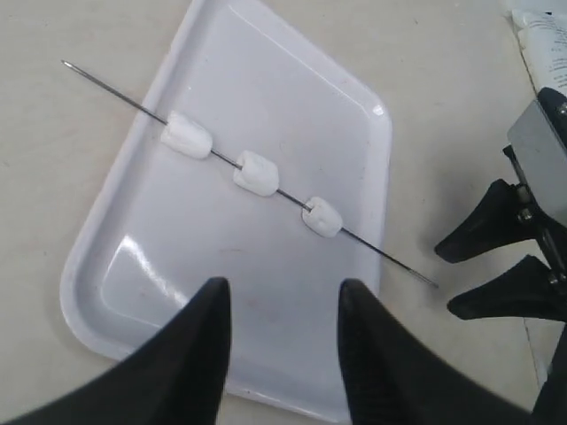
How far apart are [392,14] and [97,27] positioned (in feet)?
1.08

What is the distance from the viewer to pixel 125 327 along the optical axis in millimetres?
206

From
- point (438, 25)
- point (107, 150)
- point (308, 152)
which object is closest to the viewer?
point (107, 150)

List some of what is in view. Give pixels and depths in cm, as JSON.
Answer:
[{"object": "white tube", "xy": [542, 40], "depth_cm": 66.4}, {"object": "skewer", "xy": [113, 89], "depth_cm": 24.2}, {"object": "tray", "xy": [265, 88], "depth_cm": 31.5}]

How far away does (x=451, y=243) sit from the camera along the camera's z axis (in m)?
0.33

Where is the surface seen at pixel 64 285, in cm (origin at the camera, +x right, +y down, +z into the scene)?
(-9.5, 4.1, 19.2)

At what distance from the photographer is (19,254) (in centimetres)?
19.1

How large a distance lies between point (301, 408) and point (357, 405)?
16.2 centimetres

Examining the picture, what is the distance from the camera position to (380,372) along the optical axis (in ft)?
0.26

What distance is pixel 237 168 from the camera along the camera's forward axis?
10.84 inches

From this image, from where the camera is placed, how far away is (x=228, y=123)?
284 mm

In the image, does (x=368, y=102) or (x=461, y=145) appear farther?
(x=461, y=145)

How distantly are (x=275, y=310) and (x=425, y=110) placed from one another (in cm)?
28.8

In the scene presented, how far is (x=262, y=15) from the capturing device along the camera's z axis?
33.1 centimetres

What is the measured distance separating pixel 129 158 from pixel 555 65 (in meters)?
0.66

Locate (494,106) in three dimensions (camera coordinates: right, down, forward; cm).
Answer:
(27.2, -11.0, 56.3)

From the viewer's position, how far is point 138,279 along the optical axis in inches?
8.59

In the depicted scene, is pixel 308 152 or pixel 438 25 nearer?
pixel 308 152
